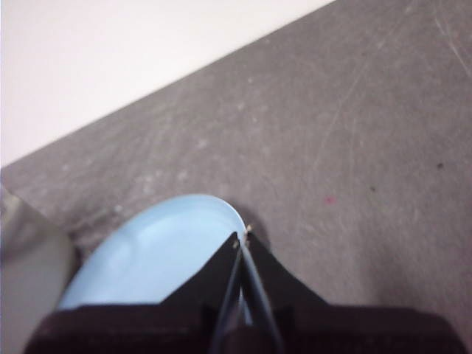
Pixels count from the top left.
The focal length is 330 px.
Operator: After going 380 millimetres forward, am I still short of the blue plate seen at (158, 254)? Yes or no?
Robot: no
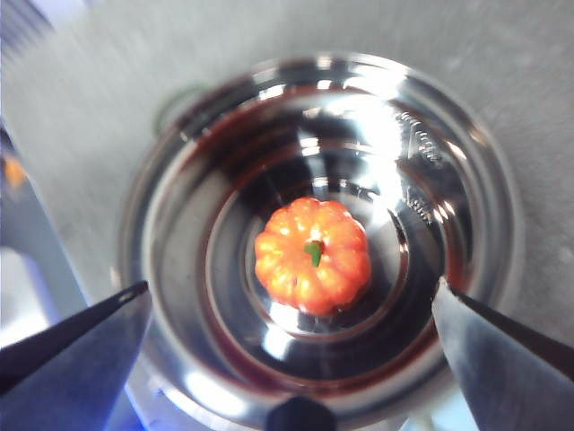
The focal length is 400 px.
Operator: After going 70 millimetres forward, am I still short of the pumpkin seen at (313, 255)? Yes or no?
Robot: yes
